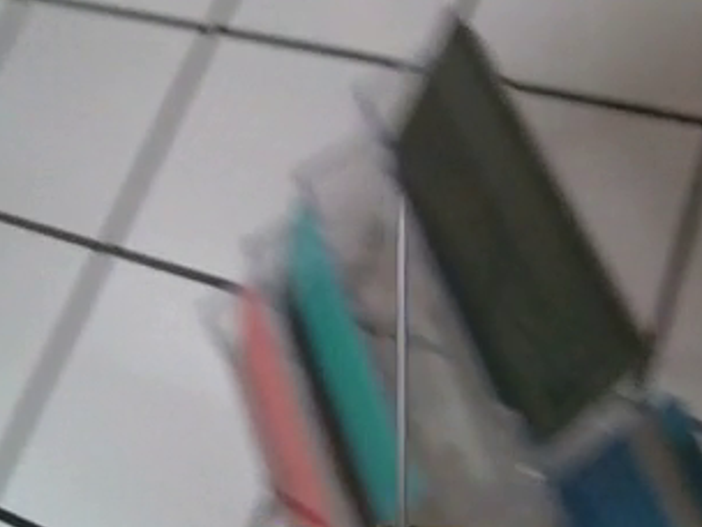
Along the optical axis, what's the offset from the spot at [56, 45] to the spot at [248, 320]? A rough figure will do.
-12 cm.
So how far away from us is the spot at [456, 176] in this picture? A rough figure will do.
21 cm.
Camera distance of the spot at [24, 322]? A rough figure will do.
34 cm.
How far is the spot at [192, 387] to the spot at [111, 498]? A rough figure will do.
4 cm.
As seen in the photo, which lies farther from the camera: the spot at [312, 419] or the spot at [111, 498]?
The spot at [111, 498].
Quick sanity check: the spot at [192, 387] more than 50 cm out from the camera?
No.
